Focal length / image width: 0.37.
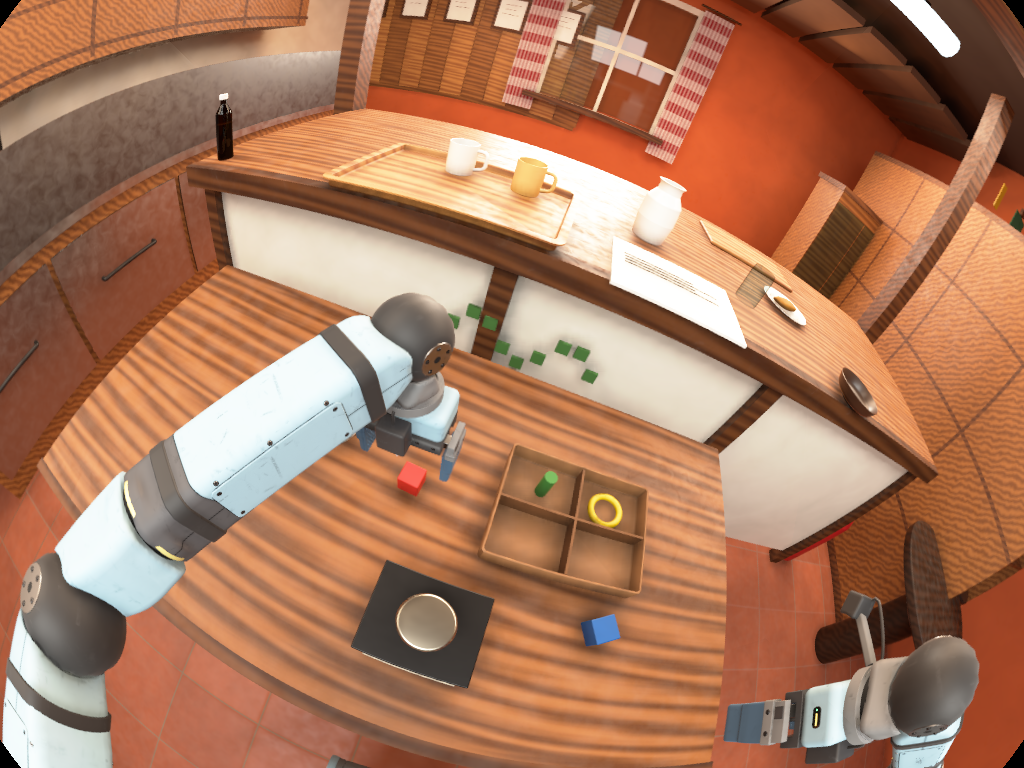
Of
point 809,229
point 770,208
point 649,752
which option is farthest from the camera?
point 770,208

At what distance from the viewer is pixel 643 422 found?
0.79 meters

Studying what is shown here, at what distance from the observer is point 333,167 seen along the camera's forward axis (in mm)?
840

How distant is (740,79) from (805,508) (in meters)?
4.04

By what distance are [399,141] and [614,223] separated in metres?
0.81

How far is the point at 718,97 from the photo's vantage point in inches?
105.94

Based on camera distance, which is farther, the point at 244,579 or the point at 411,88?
the point at 411,88

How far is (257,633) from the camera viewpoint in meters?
0.35

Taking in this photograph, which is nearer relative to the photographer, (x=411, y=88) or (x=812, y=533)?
(x=812, y=533)

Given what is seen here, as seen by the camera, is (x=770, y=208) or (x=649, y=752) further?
(x=770, y=208)

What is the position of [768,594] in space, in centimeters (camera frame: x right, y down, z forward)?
(135.6, 111.3, 144.2)

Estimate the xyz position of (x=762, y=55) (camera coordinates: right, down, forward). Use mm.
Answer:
(2569, -3369, 2162)

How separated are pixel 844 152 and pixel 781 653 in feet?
15.87

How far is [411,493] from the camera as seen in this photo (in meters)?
0.55

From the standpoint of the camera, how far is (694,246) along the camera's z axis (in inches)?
44.42

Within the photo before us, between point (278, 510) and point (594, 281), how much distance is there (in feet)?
2.40

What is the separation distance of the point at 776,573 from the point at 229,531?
7.696ft

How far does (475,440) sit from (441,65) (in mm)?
4474

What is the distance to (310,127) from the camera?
110.1 centimetres

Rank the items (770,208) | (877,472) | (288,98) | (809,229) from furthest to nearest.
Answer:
(770,208) → (809,229) → (288,98) → (877,472)

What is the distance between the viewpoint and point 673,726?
14.92 inches

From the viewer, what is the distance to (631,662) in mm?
451

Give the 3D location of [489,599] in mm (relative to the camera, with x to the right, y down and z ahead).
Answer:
(-27, 260, 402)
